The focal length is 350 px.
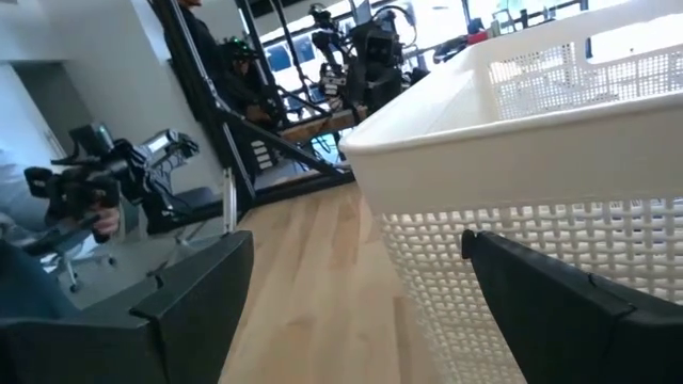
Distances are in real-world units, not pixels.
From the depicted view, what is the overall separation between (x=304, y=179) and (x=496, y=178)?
0.715m

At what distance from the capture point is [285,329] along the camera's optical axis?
15.27 inches

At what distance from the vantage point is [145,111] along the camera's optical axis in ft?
12.228

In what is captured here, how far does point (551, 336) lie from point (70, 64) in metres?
4.792

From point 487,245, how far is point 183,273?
0.080 meters

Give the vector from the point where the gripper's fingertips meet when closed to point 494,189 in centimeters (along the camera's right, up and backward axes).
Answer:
(4.3, 2.0, -1.2)

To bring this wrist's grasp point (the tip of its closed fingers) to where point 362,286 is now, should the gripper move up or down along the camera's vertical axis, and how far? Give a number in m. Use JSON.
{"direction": "down", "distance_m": 0.092}

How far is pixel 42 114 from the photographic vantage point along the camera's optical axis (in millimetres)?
3570

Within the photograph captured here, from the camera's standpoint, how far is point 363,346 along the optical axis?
33.2cm

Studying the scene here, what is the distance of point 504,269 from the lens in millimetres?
91

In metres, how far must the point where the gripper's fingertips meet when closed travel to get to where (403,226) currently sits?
0.041

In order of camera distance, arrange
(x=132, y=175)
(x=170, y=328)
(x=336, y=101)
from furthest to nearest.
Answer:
1. (x=132, y=175)
2. (x=336, y=101)
3. (x=170, y=328)

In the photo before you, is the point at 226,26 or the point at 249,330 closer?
the point at 249,330

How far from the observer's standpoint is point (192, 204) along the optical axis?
2.946 feet

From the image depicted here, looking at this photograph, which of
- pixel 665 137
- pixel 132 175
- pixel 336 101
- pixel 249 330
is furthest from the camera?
pixel 132 175

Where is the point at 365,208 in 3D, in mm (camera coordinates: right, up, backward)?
(43, -27, -618)

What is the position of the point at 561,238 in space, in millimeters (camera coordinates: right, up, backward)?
(78, -16, -123)

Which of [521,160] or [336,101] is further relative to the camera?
[336,101]

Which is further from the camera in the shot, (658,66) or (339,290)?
(339,290)

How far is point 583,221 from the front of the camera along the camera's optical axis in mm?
116

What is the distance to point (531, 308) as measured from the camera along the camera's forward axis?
3.19 inches

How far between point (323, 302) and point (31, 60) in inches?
179.72

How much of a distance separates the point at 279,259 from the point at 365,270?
0.531 feet

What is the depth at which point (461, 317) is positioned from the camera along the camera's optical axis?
16.2 centimetres

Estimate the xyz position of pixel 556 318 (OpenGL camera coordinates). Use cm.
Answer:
(4.6, -2.7, -7.4)

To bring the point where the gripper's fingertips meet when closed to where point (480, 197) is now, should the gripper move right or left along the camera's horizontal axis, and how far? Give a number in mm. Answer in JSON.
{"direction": "right", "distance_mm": 40}
